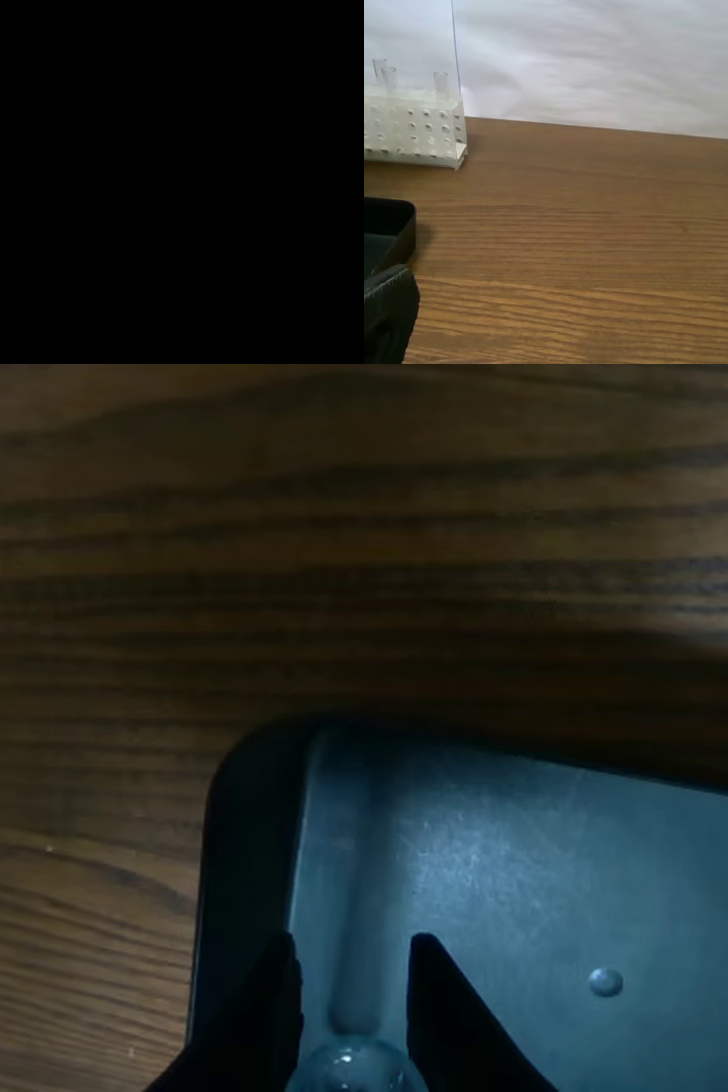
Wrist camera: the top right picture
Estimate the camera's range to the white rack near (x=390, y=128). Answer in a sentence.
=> The estimated depth of the white rack near (x=390, y=128) from the camera is 0.455 meters.
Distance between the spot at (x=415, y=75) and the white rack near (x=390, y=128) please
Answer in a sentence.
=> In the real scene, the spot at (x=415, y=75) and the white rack near (x=390, y=128) are separated by 0.192 meters, point to point.
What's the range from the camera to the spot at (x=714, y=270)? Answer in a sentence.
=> The distance from the camera to the spot at (x=714, y=270) is 0.324 meters.
